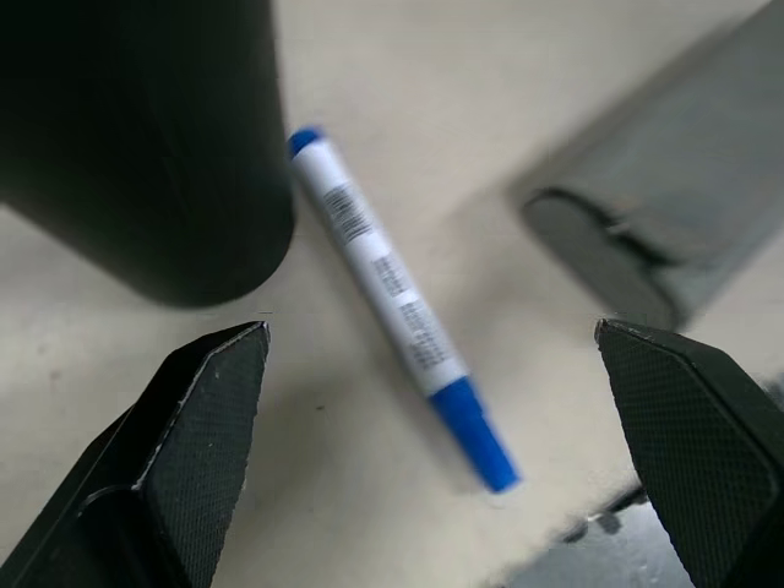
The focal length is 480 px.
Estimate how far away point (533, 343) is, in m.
0.152
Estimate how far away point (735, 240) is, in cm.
13.9
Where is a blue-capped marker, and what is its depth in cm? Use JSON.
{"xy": [395, 311], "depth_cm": 14.7}
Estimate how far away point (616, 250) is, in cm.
14.0
